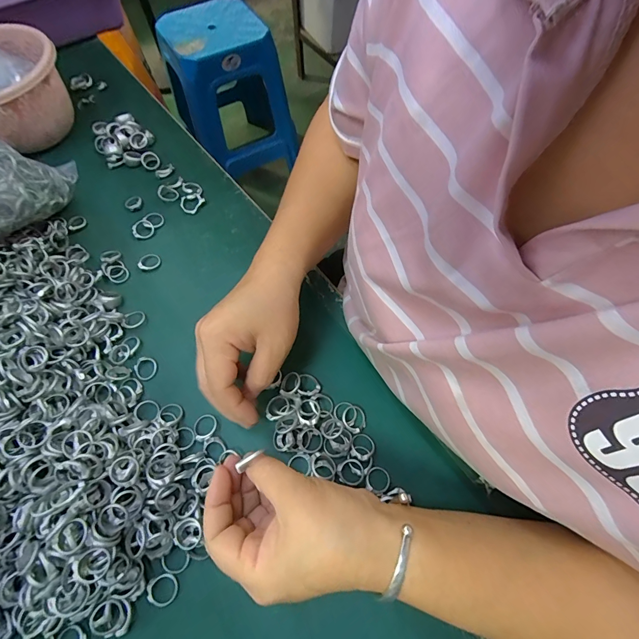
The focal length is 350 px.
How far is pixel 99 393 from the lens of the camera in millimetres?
320

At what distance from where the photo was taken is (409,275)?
0.211m

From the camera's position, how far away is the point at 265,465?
0.222 meters

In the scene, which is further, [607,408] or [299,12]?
[299,12]

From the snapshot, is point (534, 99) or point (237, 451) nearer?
point (534, 99)

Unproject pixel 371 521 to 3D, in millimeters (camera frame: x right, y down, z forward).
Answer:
(29, 111, 194)

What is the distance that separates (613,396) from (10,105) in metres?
0.578

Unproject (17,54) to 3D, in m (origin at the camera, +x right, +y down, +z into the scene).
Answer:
(-0.374, -0.328, 0.436)

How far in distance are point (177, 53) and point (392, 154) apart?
3.354 ft

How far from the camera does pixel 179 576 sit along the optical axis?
0.262 meters

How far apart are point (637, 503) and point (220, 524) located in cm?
20.2

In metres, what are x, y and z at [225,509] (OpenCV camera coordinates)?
(-0.057, 0.116, 0.215)

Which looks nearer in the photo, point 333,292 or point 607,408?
point 607,408

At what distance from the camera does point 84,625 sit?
9.80 inches

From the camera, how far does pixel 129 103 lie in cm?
48.1

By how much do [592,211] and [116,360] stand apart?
367mm

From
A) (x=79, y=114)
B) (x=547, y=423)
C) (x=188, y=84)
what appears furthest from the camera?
(x=188, y=84)

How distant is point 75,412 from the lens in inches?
11.23

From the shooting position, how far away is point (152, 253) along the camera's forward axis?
1.276ft

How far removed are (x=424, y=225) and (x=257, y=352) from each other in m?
0.145

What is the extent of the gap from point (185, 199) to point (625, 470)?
441 mm

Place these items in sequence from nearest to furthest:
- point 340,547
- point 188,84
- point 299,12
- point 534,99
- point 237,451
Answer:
point 534,99 < point 340,547 < point 237,451 < point 188,84 < point 299,12

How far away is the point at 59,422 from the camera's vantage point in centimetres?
27.0
